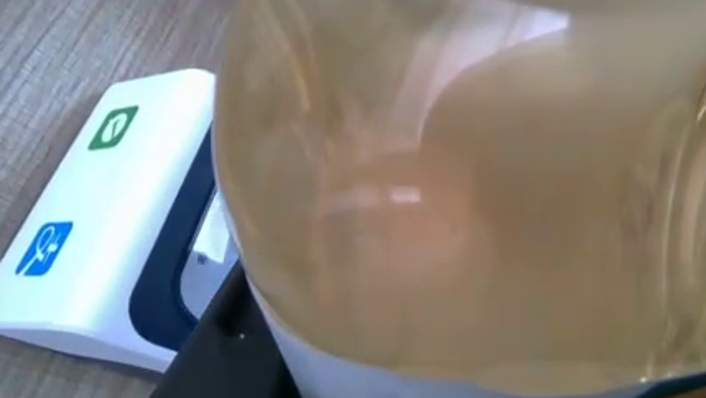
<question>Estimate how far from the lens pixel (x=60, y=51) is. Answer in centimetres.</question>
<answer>20.5 cm</answer>
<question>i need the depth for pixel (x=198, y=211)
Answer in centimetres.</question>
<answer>17.4 cm</answer>
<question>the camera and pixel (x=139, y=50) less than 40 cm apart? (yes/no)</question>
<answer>yes</answer>
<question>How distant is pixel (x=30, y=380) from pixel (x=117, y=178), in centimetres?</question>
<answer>7.3 cm</answer>
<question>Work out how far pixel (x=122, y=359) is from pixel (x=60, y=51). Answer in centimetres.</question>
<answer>11.3 cm</answer>
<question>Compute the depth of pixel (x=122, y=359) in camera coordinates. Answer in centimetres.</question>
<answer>16.9 cm</answer>
